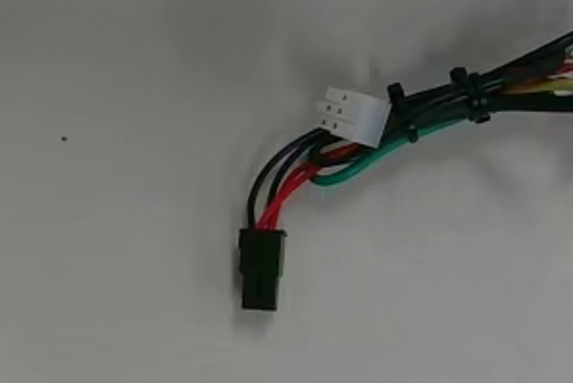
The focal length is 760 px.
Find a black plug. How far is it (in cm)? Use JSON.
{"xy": [258, 256], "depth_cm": 23.8}
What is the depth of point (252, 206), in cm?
24.8
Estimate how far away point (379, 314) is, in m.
0.246
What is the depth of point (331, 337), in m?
0.245
